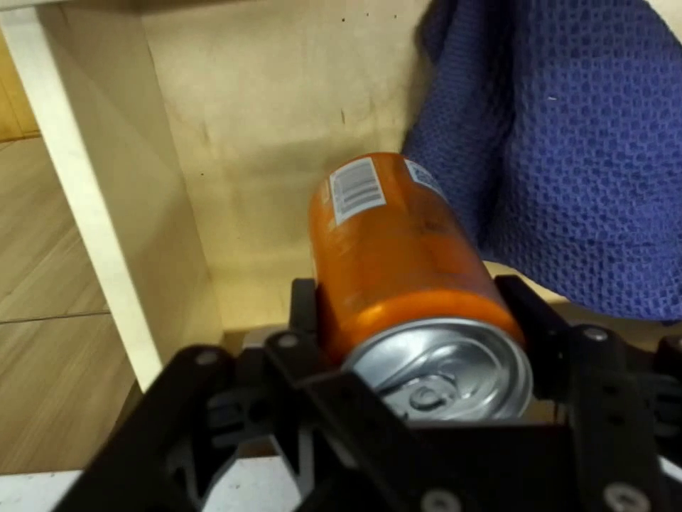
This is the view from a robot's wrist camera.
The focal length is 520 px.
Relative to the camera, point (x=66, y=204) is deeper than point (x=158, y=65) by 33cm.
Point (x=66, y=204) and point (x=316, y=22) sit about 46cm from each other.
The distance between the lens and point (x=74, y=329) is 36cm.
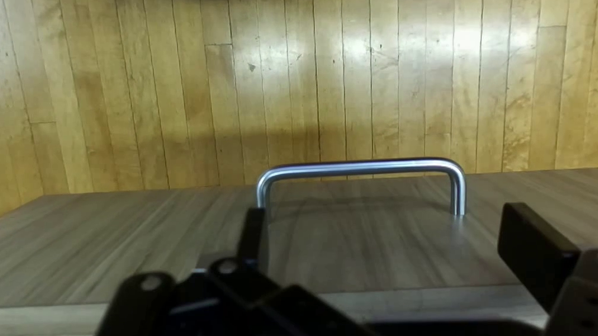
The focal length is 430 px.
Relative to the camera, point (x=129, y=57) is deeper than point (x=132, y=306) by 85cm.
Point (x=132, y=306) and point (x=423, y=64) sit about 93cm from each other.
The distance between the lens and point (x=140, y=46) is 94cm.
